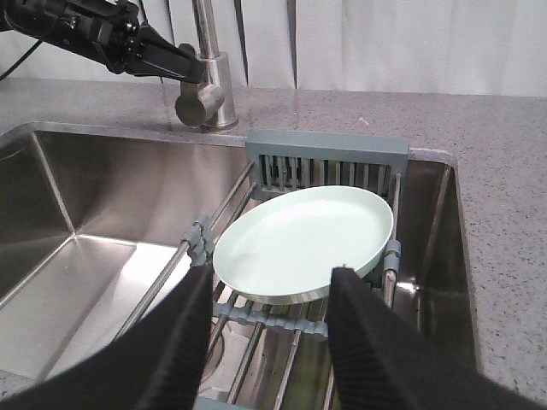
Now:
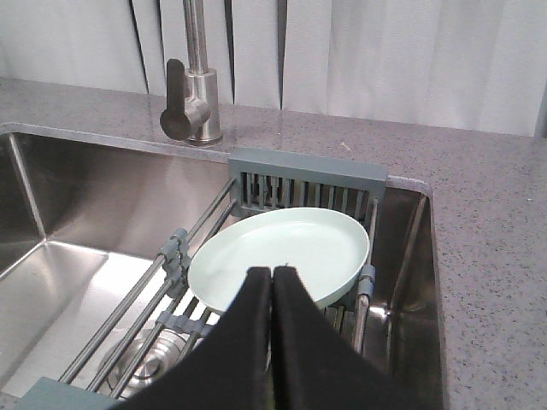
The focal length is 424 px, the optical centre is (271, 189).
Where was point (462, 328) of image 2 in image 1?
[494, 298]
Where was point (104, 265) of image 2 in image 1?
[133, 255]
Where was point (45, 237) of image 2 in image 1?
[74, 231]
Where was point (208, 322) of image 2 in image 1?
[236, 305]
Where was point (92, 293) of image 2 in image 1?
[124, 283]
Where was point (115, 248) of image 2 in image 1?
[143, 238]
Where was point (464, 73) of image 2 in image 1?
[485, 35]
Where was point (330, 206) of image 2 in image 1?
[351, 183]
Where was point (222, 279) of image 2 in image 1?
[247, 262]
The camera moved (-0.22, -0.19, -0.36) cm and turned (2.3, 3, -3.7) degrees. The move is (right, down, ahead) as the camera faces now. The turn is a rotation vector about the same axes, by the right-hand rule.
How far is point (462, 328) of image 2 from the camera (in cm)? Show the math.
Same point in image 1: (494, 298)
Lens distortion: small
With the camera's turn undone = (494, 298) rotated by (-2.3, -3, 3.7) degrees = (461, 327)
Disparity in x = 461 - 462 = -1 px, too small to triangulate
Depth ~ 30.0 cm
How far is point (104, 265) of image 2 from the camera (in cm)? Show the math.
Same point in image 1: (133, 255)
Lens distortion: small
With the camera's turn undone = (133, 255) rotated by (-2.3, -3, 3.7) degrees = (102, 264)
Disparity in x = 102 - 104 = -2 px, too small to triangulate
Depth ~ 64.6 cm
